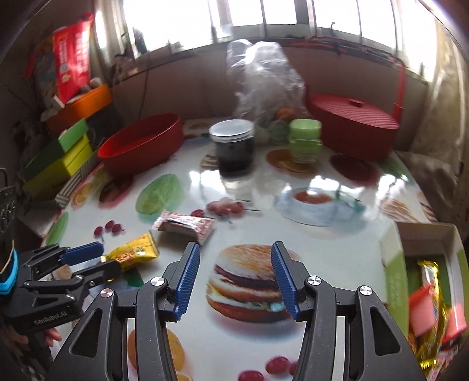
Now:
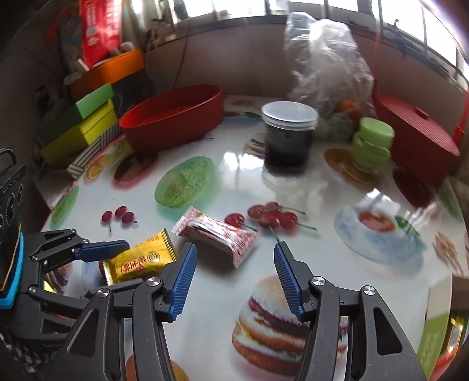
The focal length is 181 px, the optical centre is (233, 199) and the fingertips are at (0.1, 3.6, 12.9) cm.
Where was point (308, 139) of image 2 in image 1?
[249, 147]
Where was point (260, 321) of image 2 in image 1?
[224, 281]
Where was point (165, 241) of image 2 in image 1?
[150, 239]
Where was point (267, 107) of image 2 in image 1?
[214, 127]
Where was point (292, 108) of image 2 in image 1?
[233, 125]
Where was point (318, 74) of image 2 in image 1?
[253, 92]
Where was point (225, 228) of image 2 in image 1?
[190, 218]
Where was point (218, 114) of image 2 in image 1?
[178, 138]
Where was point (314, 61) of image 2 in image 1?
[250, 82]
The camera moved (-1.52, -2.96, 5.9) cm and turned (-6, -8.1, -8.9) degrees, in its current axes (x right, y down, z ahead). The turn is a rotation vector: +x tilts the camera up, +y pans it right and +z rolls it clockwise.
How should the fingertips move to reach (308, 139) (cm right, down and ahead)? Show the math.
In image 1: (249, 147)
Lens distortion: too large to triangulate
Estimated depth ≈ 19.9 cm
Right of the camera ≈ 9.1 cm
Down from the camera ≈ -7.2 cm
Offset = (right, down, depth) − fingertips = (9.1, -7.2, 19.9) − (0.1, 3.6, 12.9) = (9.0, -10.8, 7.0) cm
Between the fingers? no
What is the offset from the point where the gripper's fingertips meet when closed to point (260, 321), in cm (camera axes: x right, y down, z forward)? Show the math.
In image 1: (224, 281)
Lens distortion: too large to triangulate
Estimated depth ≈ 11.1 cm
Right of the camera ≈ 2.0 cm
Down from the camera ≈ 9.1 cm
Offset = (right, down, depth) − fingertips = (2.0, 9.1, 11.1) − (0.1, 3.6, 12.9) = (1.9, 5.5, -1.8) cm
Between the fingers? no
